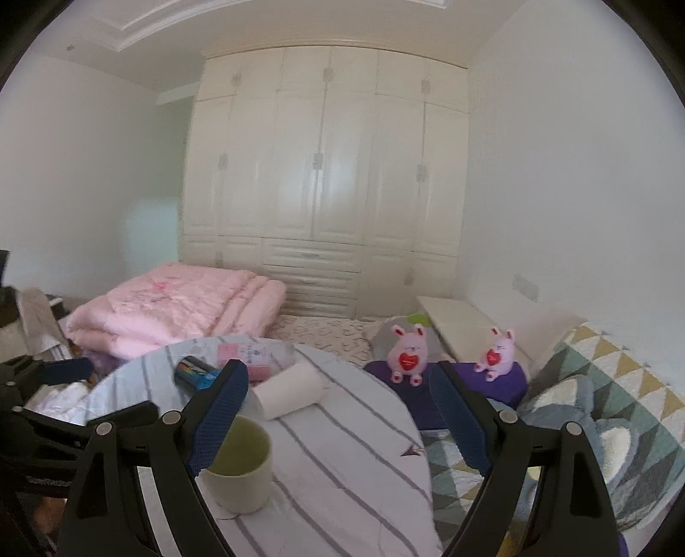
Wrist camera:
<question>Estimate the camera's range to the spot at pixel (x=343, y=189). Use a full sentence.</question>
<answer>The z-distance from the camera to the spot at pixel (x=343, y=189) is 1.87 metres.</answer>
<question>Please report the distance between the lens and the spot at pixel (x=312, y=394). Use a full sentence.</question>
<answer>The range from the camera to the spot at pixel (x=312, y=394) is 0.36 metres.</answer>
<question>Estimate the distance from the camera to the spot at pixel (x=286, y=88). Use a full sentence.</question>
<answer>The z-distance from the camera to the spot at pixel (x=286, y=88) is 1.62 metres.</answer>
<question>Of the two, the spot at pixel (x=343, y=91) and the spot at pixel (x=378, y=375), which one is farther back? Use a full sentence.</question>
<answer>Ranking the spot at pixel (x=343, y=91) and the spot at pixel (x=378, y=375) by depth, the farther comes out as the spot at pixel (x=343, y=91).</answer>
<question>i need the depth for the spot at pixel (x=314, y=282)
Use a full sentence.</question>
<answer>The photo places the spot at pixel (x=314, y=282) at a depth of 2.10 metres.</answer>
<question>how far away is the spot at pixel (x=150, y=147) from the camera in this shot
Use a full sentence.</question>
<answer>The spot at pixel (x=150, y=147) has a depth from the camera of 2.06 metres.</answer>
